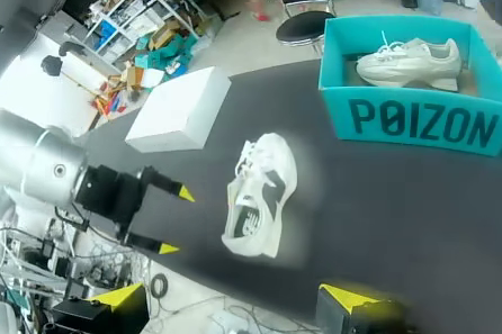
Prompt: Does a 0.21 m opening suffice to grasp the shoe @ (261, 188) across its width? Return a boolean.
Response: true

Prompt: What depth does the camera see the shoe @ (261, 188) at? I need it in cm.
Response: About 46.1 cm.

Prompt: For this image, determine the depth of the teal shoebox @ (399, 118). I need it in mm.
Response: 343 mm or so.

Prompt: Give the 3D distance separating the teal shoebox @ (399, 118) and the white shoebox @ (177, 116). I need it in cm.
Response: I get 61.3 cm.

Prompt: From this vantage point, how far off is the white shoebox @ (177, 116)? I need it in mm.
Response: I'd say 698 mm.

